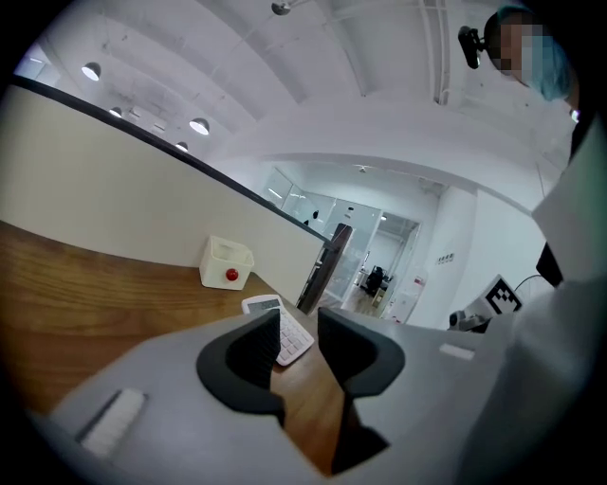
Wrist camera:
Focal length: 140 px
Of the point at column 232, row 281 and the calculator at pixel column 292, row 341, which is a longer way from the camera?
point at column 232, row 281
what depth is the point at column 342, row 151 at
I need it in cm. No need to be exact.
162
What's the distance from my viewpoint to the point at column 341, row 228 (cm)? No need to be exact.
152
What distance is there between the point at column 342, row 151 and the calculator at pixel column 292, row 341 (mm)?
1996
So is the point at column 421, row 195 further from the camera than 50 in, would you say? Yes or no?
Yes.
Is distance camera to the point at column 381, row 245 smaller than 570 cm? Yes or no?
Yes.
